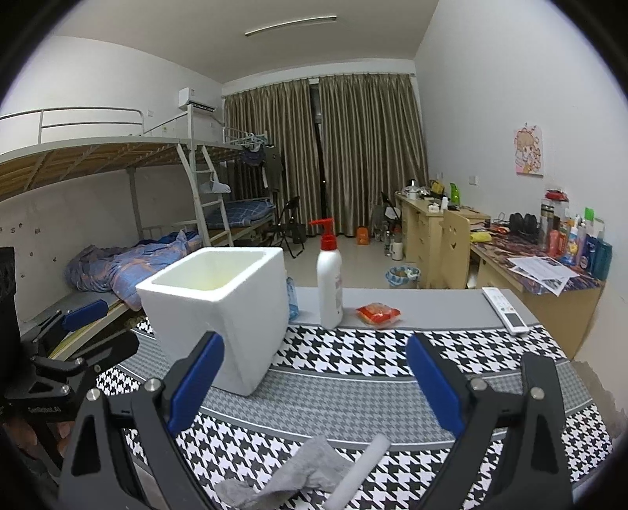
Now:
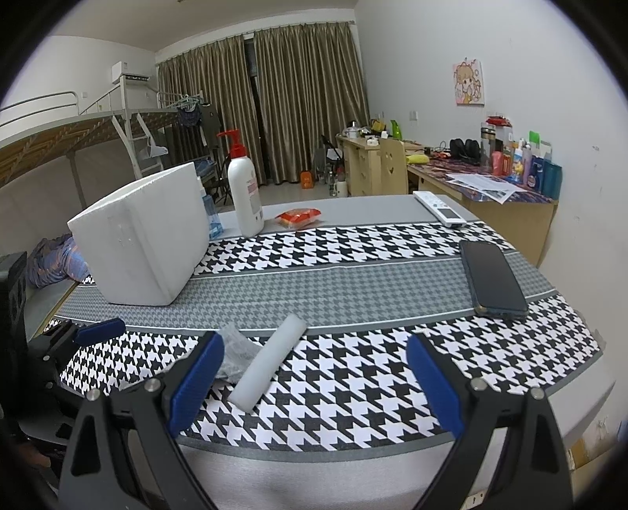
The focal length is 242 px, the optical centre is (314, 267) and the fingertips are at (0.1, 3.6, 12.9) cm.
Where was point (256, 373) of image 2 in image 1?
[347, 487]
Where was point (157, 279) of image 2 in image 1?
[241, 373]
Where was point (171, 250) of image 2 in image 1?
[257, 344]
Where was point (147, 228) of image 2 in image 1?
[238, 327]
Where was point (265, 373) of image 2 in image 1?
[354, 486]
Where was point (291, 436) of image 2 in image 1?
out of view
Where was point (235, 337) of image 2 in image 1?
[328, 452]
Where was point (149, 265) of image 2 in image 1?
[236, 362]
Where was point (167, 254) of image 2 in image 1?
[253, 349]
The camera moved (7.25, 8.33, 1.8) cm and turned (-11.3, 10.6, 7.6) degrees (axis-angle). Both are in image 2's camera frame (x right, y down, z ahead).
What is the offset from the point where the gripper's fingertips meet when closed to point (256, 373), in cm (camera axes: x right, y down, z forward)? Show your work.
Match in image 1: (347, 487)
Lens distortion: too large to triangulate
Depth by eye ≈ 18.2 cm
Right of the camera ≈ -4.8 cm
Down from the camera ≈ 8.8 cm
Offset = (right, down, depth) - fingertips = (-4.8, 8.8, 18.2) - (0.1, 3.6, 12.9) = (-4.9, 5.2, 5.3) cm
Would the fingertips close on that exact spot? no
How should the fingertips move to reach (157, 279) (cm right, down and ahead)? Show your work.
Match in image 1: (241, 373)
Lens distortion: too large to triangulate
Depth by eye ≈ 26.1 cm
Right of the camera ≈ -20.1 cm
Down from the camera ≈ 1.5 cm
Offset = (right, down, depth) - fingertips = (-20.1, 1.5, 26.1) - (0.1, 3.6, 12.9) = (-20.2, -2.1, 13.2) cm
Would the fingertips close on that exact spot? no
